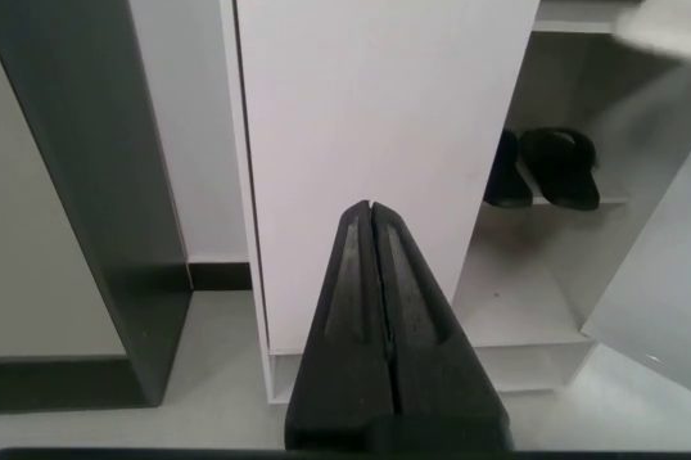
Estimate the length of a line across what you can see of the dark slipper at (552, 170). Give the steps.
True size ~ 8.5 cm
Edges: (530, 172), (590, 167)
Apparent size = sqrt((590 - 530)**2 + (172 - 167)**2) = 60 px
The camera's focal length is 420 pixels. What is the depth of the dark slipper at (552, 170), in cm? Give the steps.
Distance = focal length * true size / apparent size = 420 * 8.5 / 60 = 59.5 cm
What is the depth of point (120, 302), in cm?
56.9
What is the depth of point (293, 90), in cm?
39.8
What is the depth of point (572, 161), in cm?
61.6
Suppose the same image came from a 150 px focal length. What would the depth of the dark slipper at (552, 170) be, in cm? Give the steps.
Distance = focal length * true size / apparent size = 150 * 8.5 / 60 = 21.2 cm
